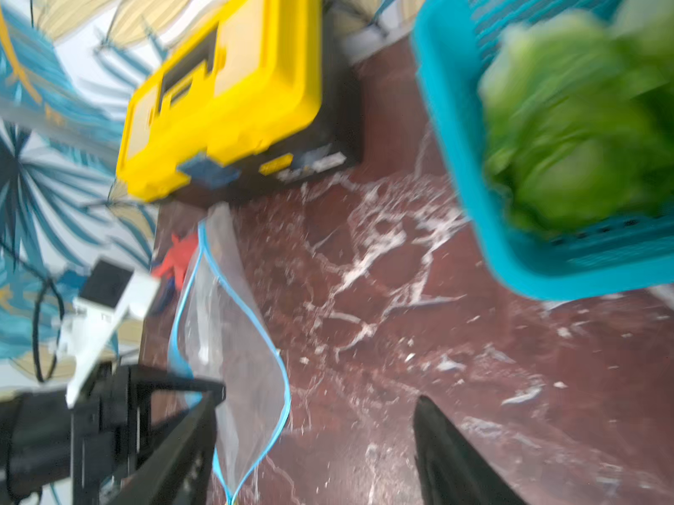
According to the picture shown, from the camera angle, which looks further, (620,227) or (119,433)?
(620,227)

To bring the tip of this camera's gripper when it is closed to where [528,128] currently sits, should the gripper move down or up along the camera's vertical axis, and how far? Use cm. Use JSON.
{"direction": "up", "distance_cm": 12.4}

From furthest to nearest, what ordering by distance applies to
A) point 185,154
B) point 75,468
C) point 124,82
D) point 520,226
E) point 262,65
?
point 124,82 → point 185,154 → point 262,65 → point 520,226 → point 75,468

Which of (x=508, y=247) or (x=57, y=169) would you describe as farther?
(x=57, y=169)

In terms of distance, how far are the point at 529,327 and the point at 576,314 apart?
0.035m

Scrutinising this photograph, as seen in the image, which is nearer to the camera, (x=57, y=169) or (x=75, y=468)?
(x=75, y=468)

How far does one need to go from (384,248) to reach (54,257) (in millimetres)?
698

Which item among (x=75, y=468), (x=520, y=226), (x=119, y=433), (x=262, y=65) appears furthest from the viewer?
(x=262, y=65)

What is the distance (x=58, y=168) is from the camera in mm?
583

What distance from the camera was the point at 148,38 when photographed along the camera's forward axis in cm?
41.7

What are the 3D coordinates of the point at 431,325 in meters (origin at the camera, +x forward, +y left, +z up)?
(0.314, -0.099, -0.073)

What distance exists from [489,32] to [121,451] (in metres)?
0.445

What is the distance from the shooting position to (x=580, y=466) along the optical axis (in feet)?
0.794

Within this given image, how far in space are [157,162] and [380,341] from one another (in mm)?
358

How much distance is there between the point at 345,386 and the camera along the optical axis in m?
0.351

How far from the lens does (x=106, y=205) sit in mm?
658

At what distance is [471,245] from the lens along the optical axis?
309mm

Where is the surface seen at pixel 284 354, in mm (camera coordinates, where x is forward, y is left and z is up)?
(406, 77, -137)

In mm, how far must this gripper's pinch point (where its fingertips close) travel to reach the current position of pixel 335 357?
279

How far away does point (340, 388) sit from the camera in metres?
0.354

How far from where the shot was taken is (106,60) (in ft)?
1.462

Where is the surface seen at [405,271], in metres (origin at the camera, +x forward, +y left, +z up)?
(0.338, -0.078, -0.020)

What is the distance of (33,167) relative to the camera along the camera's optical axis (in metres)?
0.546

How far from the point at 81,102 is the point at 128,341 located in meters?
0.505

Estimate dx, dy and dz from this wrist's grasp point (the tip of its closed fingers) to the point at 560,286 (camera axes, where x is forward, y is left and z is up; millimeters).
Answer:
(87, -141, 30)

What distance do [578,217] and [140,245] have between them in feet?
2.827

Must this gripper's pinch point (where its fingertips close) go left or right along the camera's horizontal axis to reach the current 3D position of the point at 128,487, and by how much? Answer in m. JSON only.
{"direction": "left", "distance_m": 0.037}
